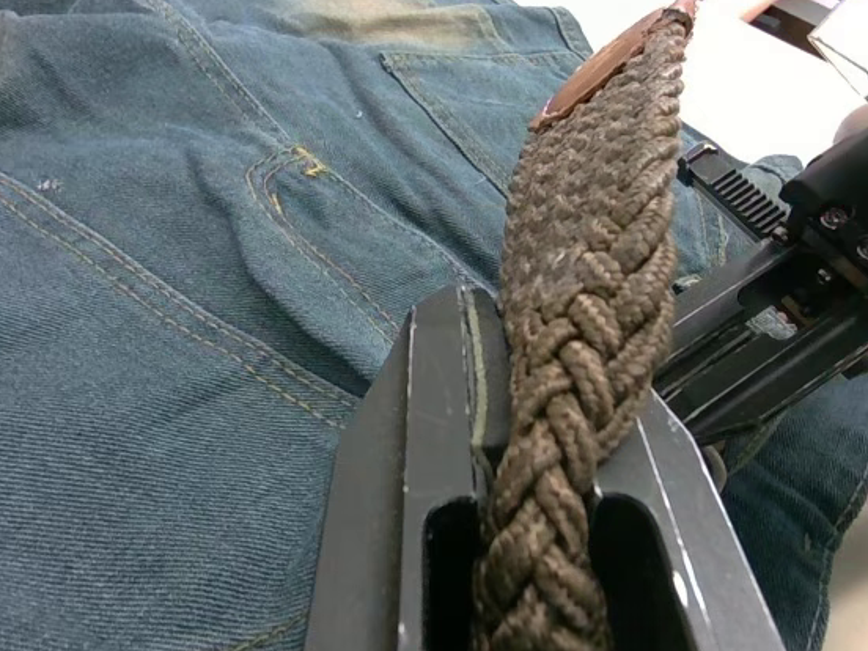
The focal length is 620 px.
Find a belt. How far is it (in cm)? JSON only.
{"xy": [593, 264], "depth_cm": 6.5}
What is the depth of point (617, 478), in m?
0.059
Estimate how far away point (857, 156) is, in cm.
13.3
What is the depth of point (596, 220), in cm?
7.0
